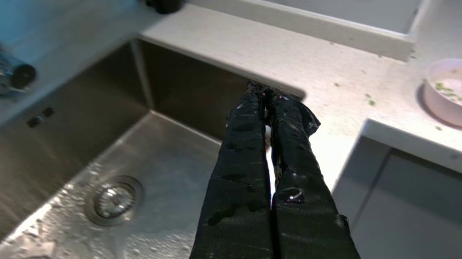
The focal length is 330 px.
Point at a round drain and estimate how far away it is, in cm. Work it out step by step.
Pixel: (112, 201)
Edge pixels: (86, 213), (142, 189)
Size in the image = √((142 − 86)² + (213 − 189)²) = 61 px
Actual size ≈ 11.6 cm
Distance from the camera = focal length × actual size ÷ size in the image = 330 × 11.6 ÷ 61 = 62.8 cm
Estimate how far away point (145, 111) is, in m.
0.820
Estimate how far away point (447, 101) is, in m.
0.454
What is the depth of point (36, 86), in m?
0.586
